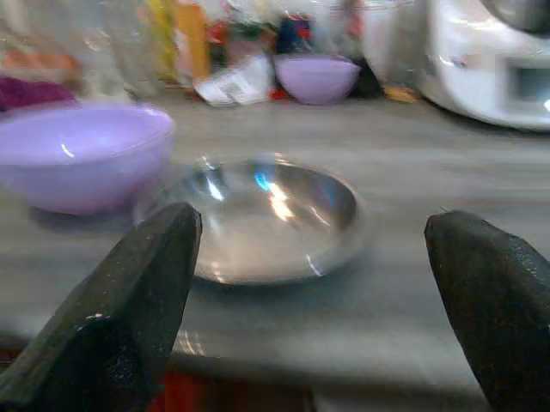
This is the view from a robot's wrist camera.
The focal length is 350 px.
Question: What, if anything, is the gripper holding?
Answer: The gripper is open and isn't holding anything.

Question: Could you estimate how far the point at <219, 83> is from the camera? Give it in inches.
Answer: around 23.9 in

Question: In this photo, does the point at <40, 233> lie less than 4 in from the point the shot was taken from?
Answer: no

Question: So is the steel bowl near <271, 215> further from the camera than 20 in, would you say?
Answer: no

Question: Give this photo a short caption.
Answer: Gripper approaching bowls on a countertop

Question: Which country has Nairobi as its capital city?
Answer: Nairobi is the capital of Kenya.

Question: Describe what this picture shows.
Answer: A blurry wrist-camera view shows two dark gripper fingers in front of a grey countertop with a shiny metal bowl, purple bowls, a white appliance and assorted clutter at the back.

